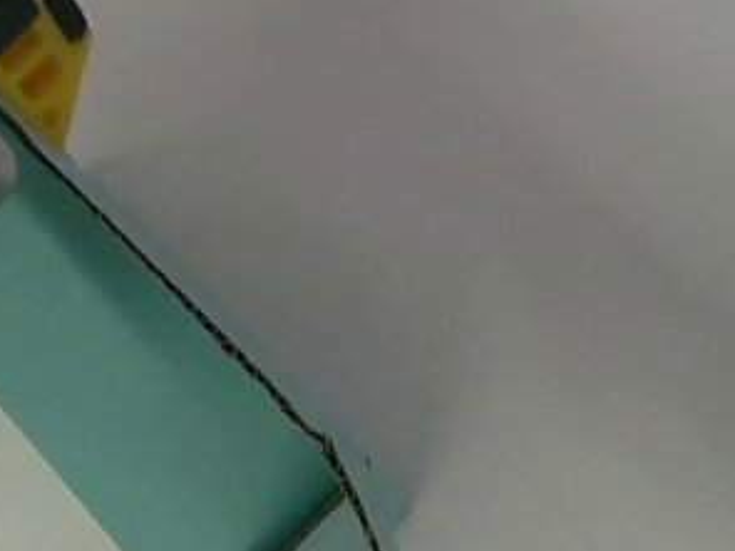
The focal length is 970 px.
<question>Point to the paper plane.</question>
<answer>I can't tell, because I don't see any paper plane.</answer>
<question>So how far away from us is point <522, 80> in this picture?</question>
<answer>That's 30.7 centimetres.</answer>
